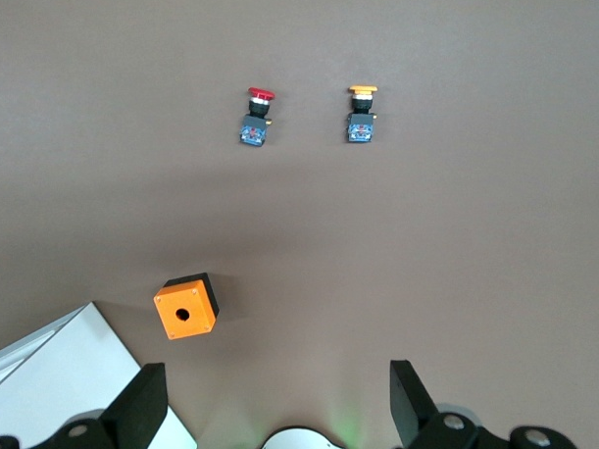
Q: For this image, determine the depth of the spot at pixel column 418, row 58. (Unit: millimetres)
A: Roughly 537 millimetres from the viewpoint.
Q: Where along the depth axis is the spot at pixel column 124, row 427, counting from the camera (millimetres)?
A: Around 115 millimetres.
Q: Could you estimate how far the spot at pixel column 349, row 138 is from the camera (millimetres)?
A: 547 millimetres, roughly.
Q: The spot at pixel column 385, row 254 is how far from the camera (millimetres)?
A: Looks like 620 millimetres.
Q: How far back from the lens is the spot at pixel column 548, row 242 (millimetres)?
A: Approximately 609 millimetres.
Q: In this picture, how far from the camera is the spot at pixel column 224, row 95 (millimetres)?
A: It's 558 millimetres away.
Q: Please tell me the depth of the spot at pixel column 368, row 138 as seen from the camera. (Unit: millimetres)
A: Roughly 543 millimetres.
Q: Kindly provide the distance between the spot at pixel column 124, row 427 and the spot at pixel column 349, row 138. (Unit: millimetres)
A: Estimated: 487 millimetres.
